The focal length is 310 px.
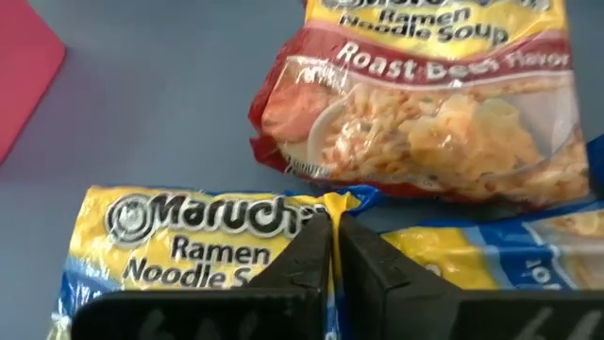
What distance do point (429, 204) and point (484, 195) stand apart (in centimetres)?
2.9

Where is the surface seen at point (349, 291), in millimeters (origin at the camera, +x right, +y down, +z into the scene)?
(12, 32, 84)

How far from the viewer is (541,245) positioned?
3.79 inches

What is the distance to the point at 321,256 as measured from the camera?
0.238ft

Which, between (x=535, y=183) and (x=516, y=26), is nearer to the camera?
(x=535, y=183)

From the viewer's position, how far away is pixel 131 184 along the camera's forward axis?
0.159 meters

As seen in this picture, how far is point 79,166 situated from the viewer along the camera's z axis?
168 millimetres

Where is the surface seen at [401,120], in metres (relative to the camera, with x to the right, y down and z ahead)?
(0.035, -0.019, 0.111)

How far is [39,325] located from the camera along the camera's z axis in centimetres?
13.8

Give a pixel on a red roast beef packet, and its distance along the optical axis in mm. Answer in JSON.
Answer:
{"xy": [425, 104], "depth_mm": 110}

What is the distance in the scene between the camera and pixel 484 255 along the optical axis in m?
0.098

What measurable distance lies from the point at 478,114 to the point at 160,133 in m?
0.154

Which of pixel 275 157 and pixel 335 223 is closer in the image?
pixel 335 223

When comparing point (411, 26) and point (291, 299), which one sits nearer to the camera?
point (291, 299)

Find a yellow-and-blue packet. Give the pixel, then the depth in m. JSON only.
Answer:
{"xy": [189, 246], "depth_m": 0.108}

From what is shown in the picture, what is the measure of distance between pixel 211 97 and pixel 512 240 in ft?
0.512

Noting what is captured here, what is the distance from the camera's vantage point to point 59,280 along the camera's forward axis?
0.145m

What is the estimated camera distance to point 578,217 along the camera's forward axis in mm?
100

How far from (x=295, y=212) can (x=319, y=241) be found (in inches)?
1.13
